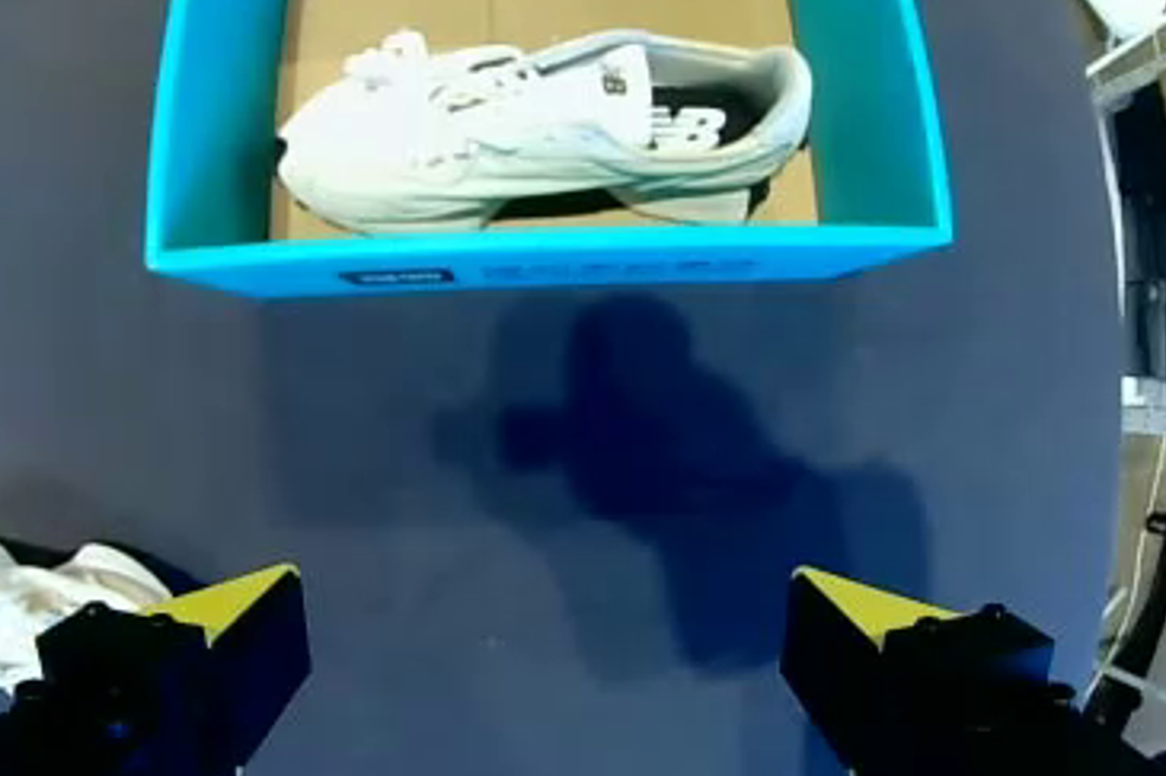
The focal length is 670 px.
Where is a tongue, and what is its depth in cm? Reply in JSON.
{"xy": [608, 91], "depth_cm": 30.4}
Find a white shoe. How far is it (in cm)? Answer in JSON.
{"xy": [423, 142], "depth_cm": 31.9}
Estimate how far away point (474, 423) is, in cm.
40.2
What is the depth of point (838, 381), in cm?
41.2
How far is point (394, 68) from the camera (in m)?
0.313
